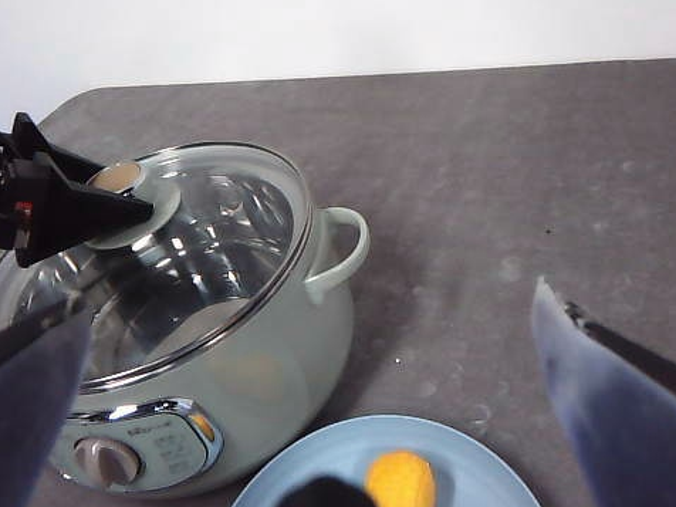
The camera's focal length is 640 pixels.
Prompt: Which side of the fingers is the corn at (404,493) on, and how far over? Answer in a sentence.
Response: The arm's lateral step to align the jaws with the corn at (404,493) is 50 millimetres to the right.

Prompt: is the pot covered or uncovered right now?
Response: it's covered, with the lid sitting on top.

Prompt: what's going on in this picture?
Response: a black gripper is at the lid knob of a pale green electric pot on a grey table, with a blue plate holding a yellow food-like item in front.

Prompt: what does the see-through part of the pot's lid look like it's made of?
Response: it looks like clear glass.

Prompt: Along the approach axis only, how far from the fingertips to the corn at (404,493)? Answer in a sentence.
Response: The along-axis distance from the fingertips to the corn at (404,493) works out to 159 millimetres.

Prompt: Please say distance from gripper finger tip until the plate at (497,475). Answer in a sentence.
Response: The separation between the fingertips and the plate at (497,475) measures 304 millimetres.

